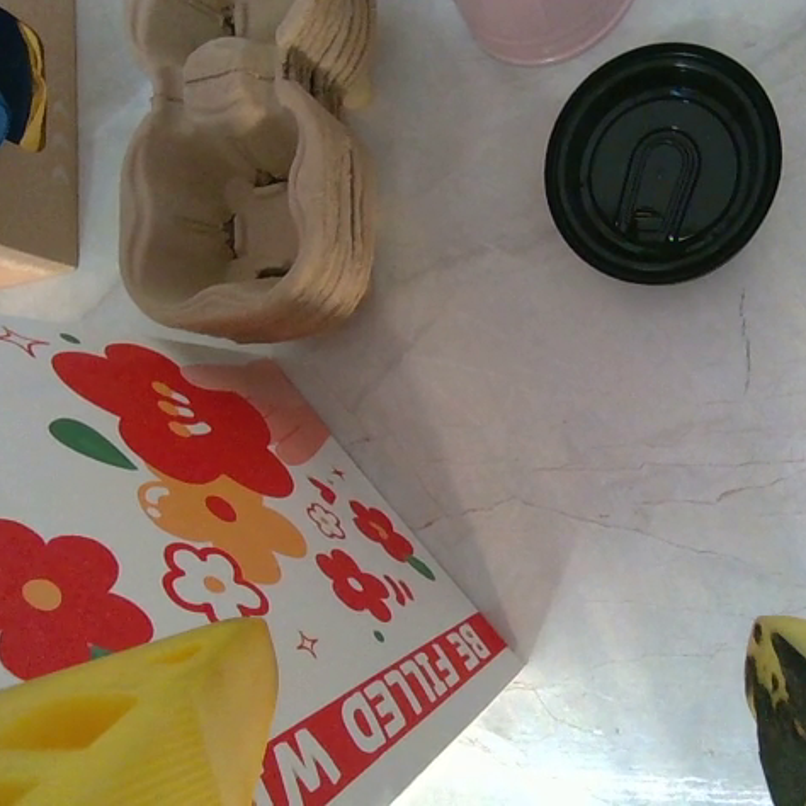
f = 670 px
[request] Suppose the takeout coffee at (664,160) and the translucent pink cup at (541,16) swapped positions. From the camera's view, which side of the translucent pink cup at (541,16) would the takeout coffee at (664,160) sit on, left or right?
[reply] left
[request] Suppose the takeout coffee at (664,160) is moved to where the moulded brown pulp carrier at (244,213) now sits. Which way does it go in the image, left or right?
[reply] left
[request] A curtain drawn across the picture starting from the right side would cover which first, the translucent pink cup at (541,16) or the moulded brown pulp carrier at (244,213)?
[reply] the translucent pink cup
